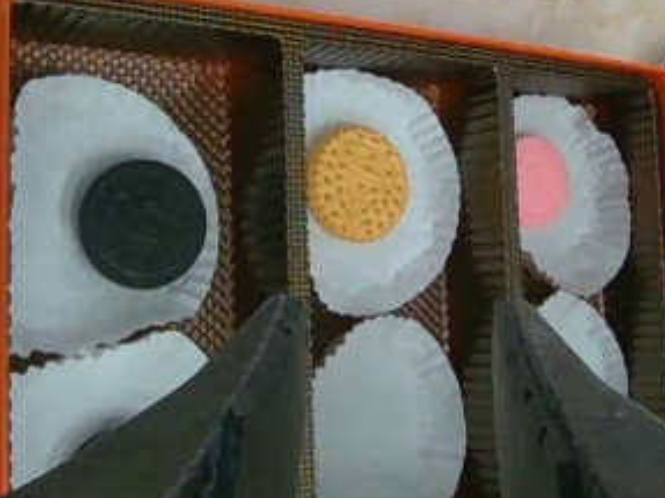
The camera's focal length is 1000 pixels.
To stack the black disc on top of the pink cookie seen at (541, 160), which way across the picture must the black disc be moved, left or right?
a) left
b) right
b
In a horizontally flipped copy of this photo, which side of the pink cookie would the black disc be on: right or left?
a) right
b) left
a
